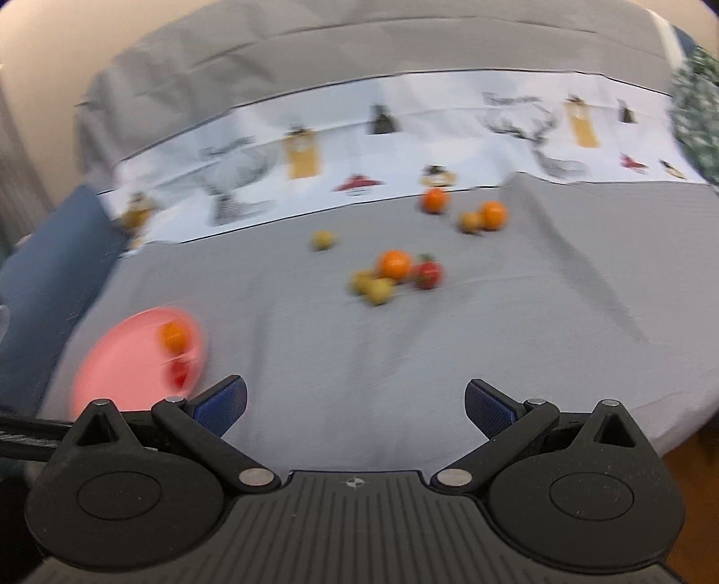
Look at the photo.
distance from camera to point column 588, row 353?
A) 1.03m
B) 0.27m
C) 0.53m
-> B
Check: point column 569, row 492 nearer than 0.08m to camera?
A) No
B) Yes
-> B
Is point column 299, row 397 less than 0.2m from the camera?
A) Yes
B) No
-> B
